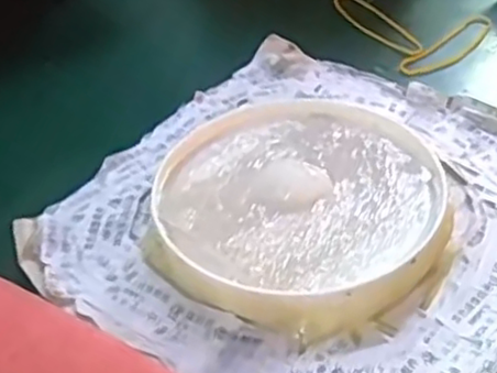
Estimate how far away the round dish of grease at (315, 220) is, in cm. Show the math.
Opposite edges: (146, 230), (452, 228)
Real size ≈ 12.8 cm
Apparent size = √((452 - 146)² + (230 - 228)²) = 306 px
Focal length ≈ 700 px
Depth = focal length × real size / apparent size = 700 × 12.8 / 306 = 29.3 cm
